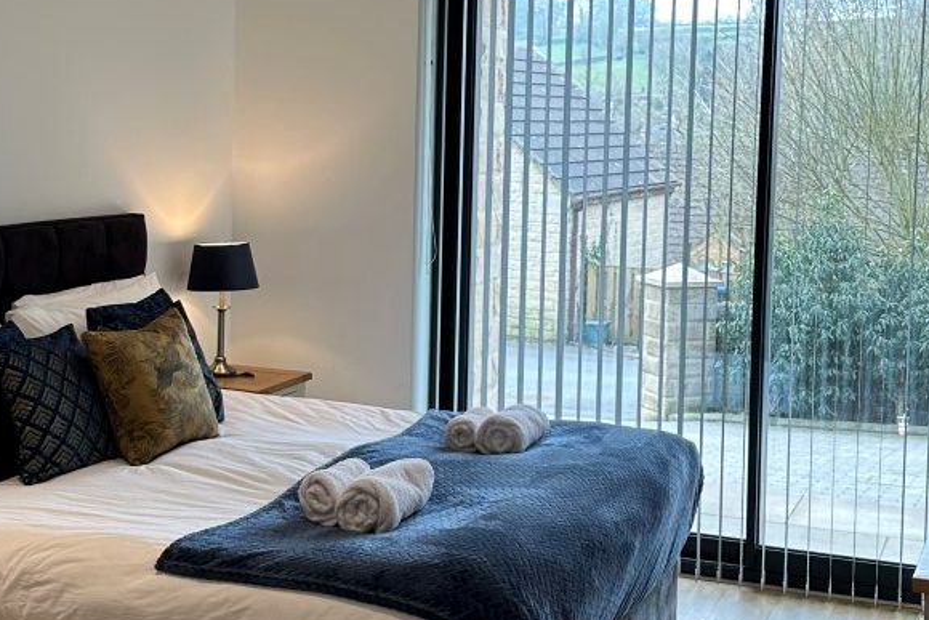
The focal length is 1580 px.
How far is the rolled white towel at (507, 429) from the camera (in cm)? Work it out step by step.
Endpoints: (475, 440), (548, 421)
True span ≈ 21.5 cm
Span in pixels = sqrt((548 - 475)^2 + (440 - 421)^2) = 75 px
Depth = focal length * true span / span in pixels = 1580 * 21.5 / 75 = 452.9 cm
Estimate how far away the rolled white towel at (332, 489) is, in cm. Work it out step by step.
Endpoints: (356, 458), (314, 524)
True span ≈ 18.3 cm
Span in pixels = sqrt((356 - 314)^2 + (524 - 458)^2) = 78 px
Depth = focal length * true span / span in pixels = 1580 * 18.3 / 78 = 370.7 cm
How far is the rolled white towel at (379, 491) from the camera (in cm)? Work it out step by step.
Endpoints: (337, 525), (432, 467)
True span ≈ 25.9 cm
Span in pixels = sqrt((432 - 337)^2 + (525 - 467)^2) = 111 px
Depth = focal length * true span / span in pixels = 1580 * 25.9 / 111 = 368.7 cm
